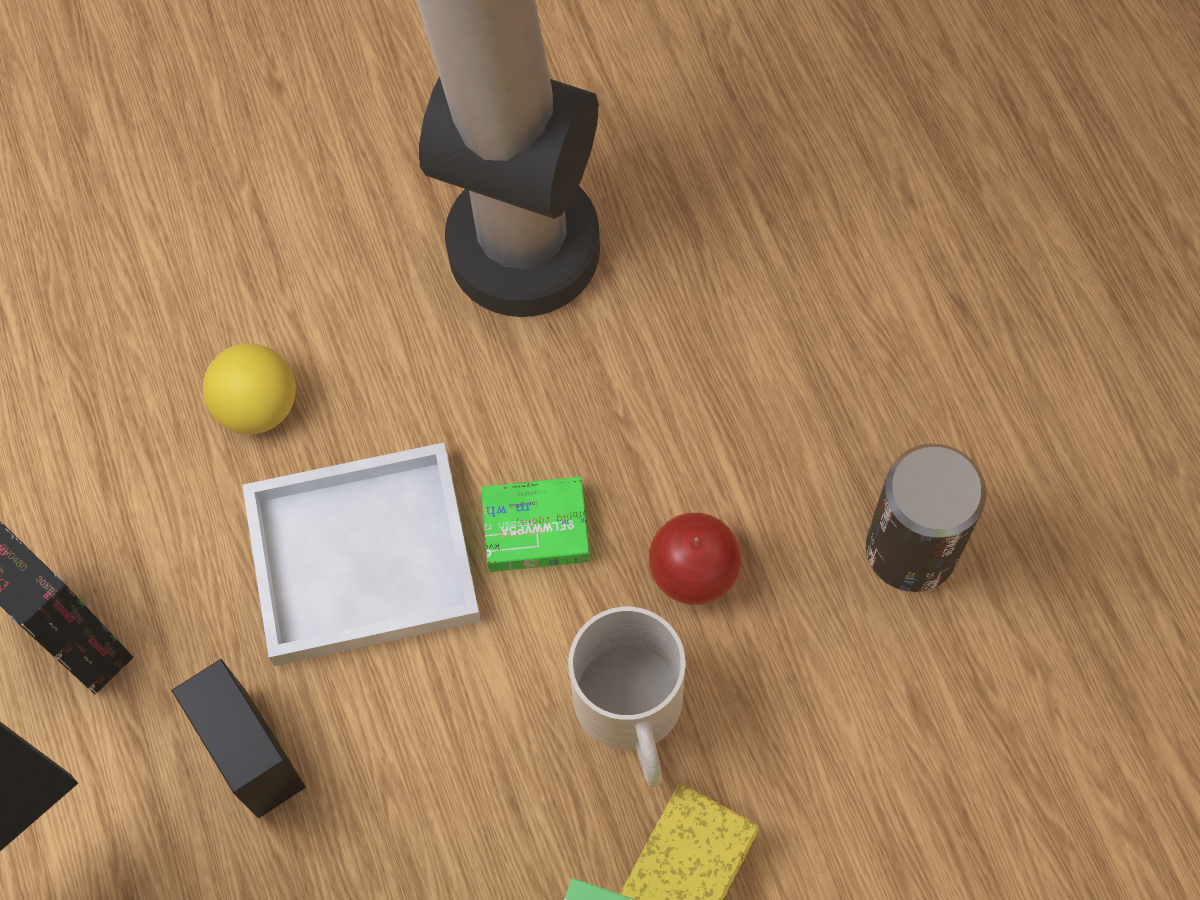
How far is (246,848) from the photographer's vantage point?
121.6cm

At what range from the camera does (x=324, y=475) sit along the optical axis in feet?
4.254

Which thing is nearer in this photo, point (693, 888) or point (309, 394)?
point (693, 888)

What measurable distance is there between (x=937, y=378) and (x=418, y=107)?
0.466 metres

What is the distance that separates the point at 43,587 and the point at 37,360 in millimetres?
298

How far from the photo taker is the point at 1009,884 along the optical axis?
47.07 inches

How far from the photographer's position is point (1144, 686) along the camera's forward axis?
49.03 inches

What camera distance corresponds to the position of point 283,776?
118.1 centimetres

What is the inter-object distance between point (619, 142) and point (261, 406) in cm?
36.2

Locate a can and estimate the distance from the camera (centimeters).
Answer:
[924, 517], 116.7 centimeters

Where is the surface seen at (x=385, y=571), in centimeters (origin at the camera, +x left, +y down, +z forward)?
(15.4, 8.7, 128.7)

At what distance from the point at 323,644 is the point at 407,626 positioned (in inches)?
2.33

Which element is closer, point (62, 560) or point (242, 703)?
point (242, 703)

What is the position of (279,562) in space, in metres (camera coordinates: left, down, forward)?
(0.230, 0.081, 1.292)

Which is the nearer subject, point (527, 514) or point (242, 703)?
point (242, 703)

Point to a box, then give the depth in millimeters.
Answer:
(238, 739), 1162 millimeters

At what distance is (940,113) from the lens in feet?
4.687

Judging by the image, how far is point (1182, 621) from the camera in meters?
1.263

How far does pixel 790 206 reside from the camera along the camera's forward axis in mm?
1399
